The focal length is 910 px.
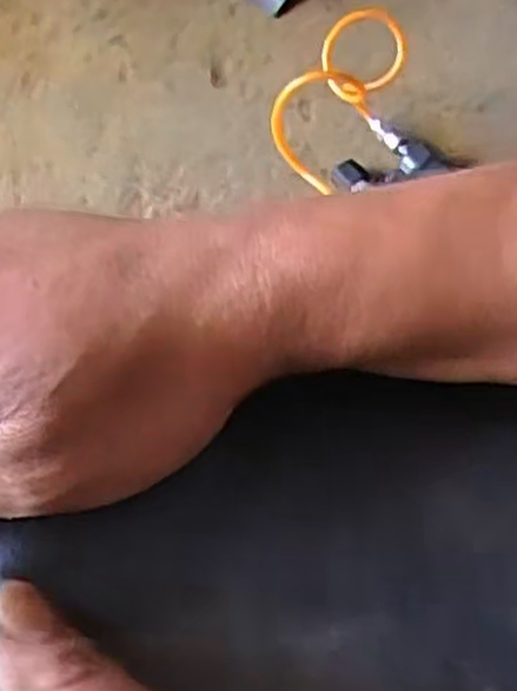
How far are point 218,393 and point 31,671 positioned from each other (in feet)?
0.268

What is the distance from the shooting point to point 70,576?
0.253 meters

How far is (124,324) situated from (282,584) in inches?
3.42

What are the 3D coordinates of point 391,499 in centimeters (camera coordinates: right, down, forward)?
(3.9, 4.4, 26.4)

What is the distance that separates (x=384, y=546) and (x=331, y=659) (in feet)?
0.112

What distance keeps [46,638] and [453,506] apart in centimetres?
11.8

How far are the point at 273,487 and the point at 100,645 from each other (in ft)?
0.207

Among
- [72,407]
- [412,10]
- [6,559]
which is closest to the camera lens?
[72,407]

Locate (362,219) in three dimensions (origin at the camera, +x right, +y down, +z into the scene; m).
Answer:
(0.028, -0.034, 0.248)

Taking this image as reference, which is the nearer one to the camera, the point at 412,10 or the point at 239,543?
the point at 239,543

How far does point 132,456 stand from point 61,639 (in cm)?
4.9

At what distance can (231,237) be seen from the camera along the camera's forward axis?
9.60 inches

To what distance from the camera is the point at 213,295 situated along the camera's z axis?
0.770ft

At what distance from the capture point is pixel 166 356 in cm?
23.1

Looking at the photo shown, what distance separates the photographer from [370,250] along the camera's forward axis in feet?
0.781

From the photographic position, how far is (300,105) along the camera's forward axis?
112.1 cm

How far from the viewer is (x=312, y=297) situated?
0.774 ft

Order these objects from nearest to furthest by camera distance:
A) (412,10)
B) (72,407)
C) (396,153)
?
(72,407)
(396,153)
(412,10)

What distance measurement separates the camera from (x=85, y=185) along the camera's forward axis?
1119 mm

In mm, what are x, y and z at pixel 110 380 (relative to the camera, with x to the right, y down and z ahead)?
(-37, 9, 227)

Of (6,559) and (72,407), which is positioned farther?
(6,559)

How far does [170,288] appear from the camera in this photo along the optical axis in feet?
0.768

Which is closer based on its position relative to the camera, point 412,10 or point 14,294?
point 14,294
